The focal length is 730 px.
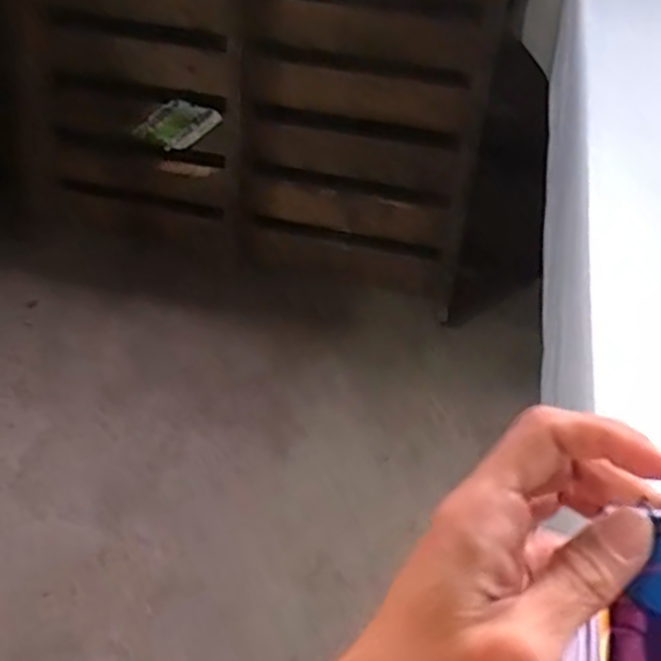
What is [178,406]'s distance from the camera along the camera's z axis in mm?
1441

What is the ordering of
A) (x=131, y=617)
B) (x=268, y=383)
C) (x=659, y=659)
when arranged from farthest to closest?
(x=268, y=383) → (x=131, y=617) → (x=659, y=659)

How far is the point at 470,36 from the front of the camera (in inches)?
49.41

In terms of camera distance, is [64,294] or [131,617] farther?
[64,294]

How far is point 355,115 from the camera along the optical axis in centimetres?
139.4

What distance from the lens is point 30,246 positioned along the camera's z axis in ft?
5.306

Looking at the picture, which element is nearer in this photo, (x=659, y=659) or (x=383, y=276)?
(x=659, y=659)

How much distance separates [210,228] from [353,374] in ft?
1.445

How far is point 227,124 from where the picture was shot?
1.456m

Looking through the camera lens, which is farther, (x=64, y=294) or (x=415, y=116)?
(x=64, y=294)

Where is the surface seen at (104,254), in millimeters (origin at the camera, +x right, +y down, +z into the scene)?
(-496, -168, 1616)

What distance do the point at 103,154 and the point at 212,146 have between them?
25.1 cm

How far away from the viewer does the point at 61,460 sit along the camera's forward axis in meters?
1.353

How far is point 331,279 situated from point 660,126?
980mm

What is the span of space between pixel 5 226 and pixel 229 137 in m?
0.550

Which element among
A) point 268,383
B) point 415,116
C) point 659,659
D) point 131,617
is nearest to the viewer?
point 659,659

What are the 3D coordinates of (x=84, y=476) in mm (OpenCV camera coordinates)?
(-443, 260, 1353)

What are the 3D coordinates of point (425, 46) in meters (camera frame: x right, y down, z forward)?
(0.173, -0.516, 1.285)

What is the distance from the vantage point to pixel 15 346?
1496 mm

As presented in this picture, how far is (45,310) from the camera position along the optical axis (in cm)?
157.9

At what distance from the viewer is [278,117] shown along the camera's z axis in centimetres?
139.0

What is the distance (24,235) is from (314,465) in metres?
0.812

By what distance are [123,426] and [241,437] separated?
224 millimetres
